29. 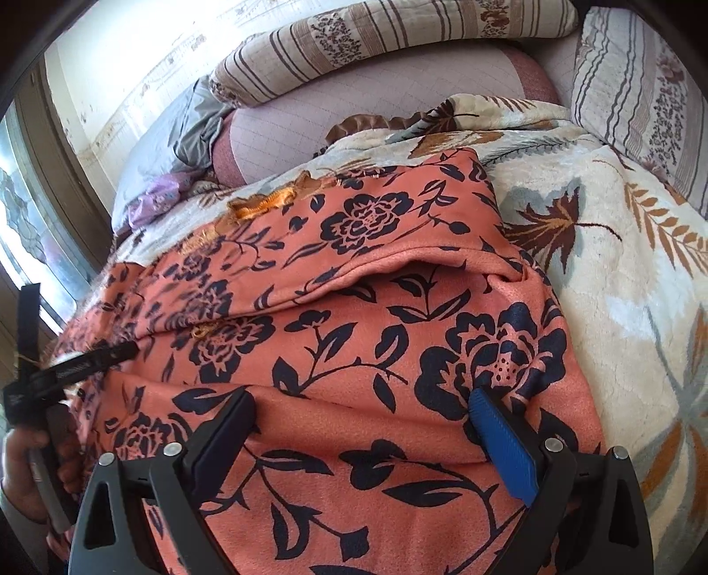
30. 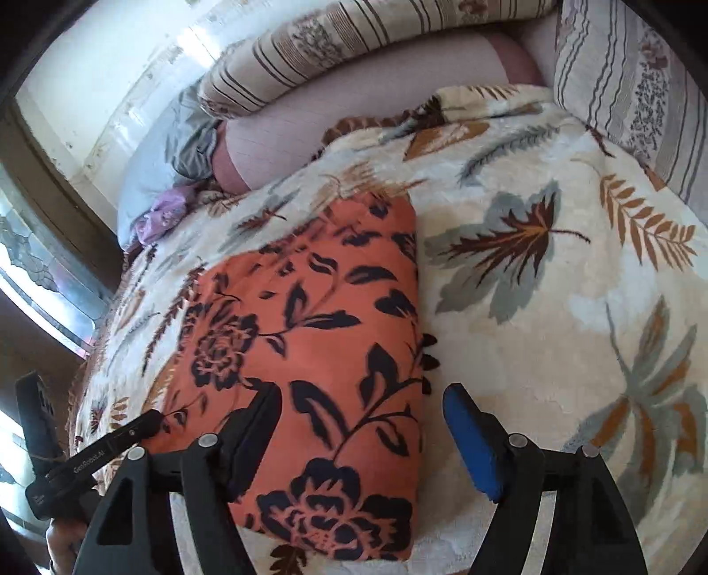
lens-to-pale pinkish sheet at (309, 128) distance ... 17.9 inches.
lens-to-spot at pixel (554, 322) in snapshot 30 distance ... 5.9 inches.
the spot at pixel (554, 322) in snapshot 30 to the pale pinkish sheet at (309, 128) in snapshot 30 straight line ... 21.3 inches.
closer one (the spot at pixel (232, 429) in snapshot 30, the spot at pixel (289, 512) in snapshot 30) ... The spot at pixel (232, 429) in snapshot 30.
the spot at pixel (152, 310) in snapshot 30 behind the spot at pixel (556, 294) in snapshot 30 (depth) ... 9.0 inches.
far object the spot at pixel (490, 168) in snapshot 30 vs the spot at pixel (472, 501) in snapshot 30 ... The spot at pixel (490, 168) in snapshot 30.
